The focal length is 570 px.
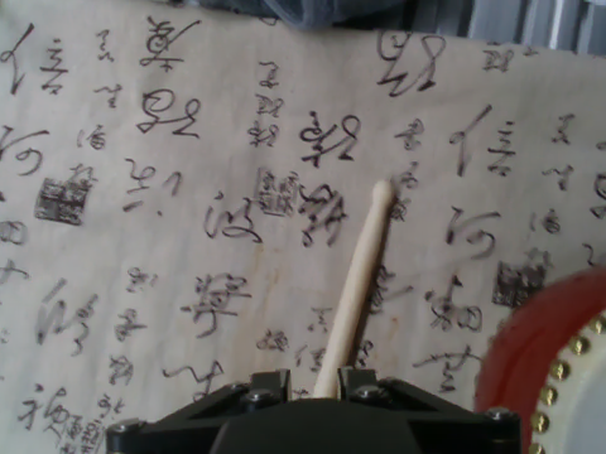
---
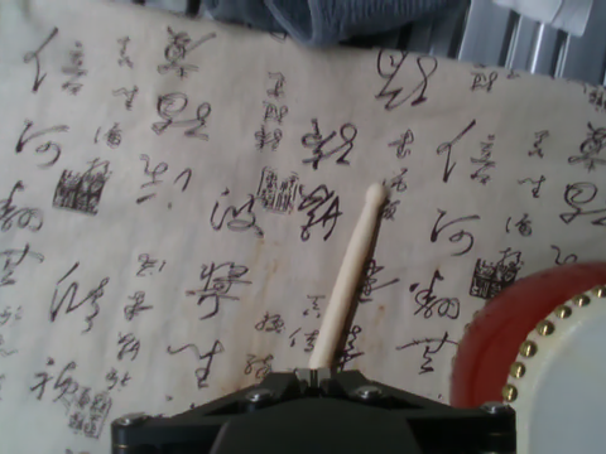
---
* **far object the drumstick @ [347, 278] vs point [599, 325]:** the drumstick @ [347, 278]
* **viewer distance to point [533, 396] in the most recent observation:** 0.300 m
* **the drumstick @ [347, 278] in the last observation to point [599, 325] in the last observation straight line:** 0.166 m
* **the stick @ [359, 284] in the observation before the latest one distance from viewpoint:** 0.371 m
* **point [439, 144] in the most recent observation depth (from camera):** 0.420 m
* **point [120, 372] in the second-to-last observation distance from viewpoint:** 0.379 m
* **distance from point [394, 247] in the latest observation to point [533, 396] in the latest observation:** 0.149 m
